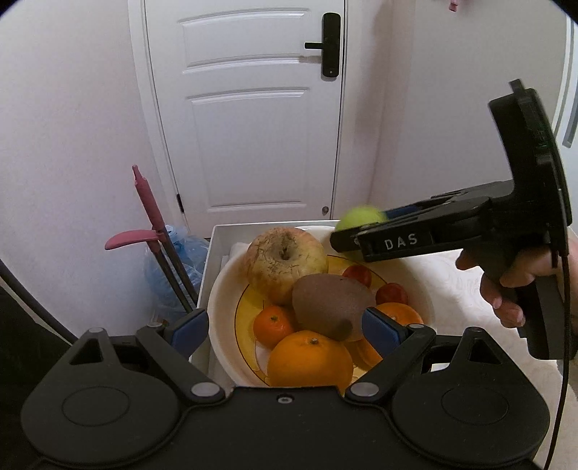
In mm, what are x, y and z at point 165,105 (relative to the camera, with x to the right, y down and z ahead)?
(-496, -597, 909)

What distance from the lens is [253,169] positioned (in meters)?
1.165

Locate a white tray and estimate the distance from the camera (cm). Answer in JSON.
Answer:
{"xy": [217, 245], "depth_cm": 27.0}

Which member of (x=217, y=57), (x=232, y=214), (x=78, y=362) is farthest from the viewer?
(x=232, y=214)

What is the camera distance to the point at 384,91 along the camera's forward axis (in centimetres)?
92.9

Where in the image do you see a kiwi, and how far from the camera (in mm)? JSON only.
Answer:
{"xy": [329, 304], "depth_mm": 175}

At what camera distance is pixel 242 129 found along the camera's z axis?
103.0cm

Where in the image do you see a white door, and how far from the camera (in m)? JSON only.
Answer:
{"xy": [253, 108], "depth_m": 0.969}

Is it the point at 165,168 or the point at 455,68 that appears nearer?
the point at 455,68

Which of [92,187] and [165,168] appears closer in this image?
[92,187]

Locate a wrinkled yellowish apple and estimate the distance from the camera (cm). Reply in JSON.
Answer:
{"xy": [285, 260], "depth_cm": 21.0}

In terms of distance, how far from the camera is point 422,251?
0.137 m

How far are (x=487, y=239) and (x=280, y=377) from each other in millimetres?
147

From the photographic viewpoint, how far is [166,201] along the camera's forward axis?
3.986 ft

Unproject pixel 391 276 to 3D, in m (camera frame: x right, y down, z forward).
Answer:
(0.107, 0.026, 0.259)

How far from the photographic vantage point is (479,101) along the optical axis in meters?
0.437

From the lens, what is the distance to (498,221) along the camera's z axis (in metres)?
0.110

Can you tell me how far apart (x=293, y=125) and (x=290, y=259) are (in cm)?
97.4

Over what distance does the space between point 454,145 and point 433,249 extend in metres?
0.649

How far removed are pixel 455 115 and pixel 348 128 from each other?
562 mm

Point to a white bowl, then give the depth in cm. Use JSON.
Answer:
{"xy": [220, 300], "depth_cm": 22.1}

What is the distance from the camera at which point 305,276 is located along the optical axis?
0.639 ft
